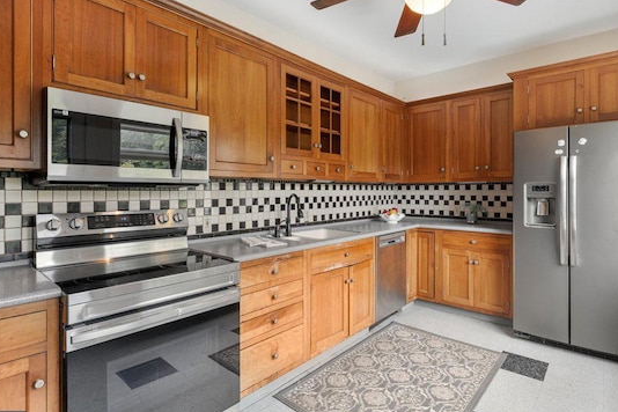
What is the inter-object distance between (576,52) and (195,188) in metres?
3.61

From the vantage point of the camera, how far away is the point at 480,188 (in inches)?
147

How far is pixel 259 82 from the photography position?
7.77 feet

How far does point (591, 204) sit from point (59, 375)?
337 centimetres

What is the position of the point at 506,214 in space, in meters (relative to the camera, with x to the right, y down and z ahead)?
(2.11, 0.09, 3.55)

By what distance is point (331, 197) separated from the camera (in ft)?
11.8

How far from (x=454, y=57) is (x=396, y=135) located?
1021mm

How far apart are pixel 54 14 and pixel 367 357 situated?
9.20 ft

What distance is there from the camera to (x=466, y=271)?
3297 millimetres

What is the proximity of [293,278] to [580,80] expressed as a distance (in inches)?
111

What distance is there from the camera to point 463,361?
8.26 feet

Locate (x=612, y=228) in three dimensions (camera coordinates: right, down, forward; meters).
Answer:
(2.24, 0.16, 2.43)

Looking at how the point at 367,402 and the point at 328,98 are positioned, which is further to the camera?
the point at 328,98

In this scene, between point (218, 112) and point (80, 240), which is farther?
point (218, 112)

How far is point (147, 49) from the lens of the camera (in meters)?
1.82

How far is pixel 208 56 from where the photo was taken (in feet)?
6.82

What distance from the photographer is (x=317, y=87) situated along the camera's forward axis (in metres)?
2.86

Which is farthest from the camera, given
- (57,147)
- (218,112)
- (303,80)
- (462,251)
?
(462,251)

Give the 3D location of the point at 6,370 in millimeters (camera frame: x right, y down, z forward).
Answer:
(-1060, 575, 1229)

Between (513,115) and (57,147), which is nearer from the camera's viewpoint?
(57,147)

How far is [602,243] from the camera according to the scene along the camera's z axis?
97.4 inches

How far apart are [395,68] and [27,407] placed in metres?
4.10

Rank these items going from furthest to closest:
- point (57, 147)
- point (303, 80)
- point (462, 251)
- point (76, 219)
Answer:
1. point (462, 251)
2. point (303, 80)
3. point (76, 219)
4. point (57, 147)
